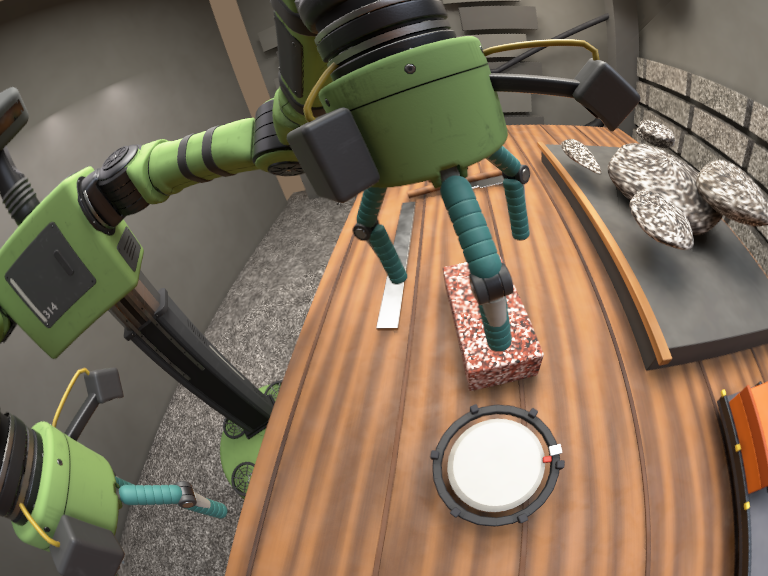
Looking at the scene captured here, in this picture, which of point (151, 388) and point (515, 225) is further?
point (151, 388)

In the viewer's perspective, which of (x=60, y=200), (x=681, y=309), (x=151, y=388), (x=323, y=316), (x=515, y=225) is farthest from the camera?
(x=151, y=388)

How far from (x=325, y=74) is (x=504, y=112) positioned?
2504 millimetres

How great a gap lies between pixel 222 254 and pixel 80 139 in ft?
4.400

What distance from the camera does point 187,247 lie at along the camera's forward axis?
1.721 metres

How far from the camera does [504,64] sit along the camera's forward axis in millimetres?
1640

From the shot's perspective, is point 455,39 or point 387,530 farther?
point 387,530

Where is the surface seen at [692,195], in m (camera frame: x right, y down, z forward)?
(0.628, -0.188, 0.372)

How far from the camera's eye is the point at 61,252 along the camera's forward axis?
0.929 feet

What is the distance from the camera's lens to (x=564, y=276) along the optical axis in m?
0.535

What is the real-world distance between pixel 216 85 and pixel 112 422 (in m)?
2.456

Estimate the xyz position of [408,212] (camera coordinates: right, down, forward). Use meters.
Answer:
(0.066, -0.202, 0.798)

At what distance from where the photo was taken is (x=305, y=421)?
44.8 centimetres

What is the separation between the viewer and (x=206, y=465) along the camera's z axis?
1153 mm

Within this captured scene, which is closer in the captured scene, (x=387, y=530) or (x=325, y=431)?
(x=387, y=530)

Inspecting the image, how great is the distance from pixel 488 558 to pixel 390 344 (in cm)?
37.4

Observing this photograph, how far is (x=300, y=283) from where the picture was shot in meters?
1.974

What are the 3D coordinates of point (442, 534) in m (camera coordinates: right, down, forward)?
(0.073, 0.308, 0.290)

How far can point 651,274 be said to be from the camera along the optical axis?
40.2cm

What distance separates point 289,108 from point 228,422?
4.027 feet

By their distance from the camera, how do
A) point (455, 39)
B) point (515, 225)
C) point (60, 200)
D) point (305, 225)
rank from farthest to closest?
point (305, 225) → point (60, 200) → point (515, 225) → point (455, 39)

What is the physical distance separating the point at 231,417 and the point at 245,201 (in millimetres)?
1942

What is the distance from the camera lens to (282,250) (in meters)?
2.329
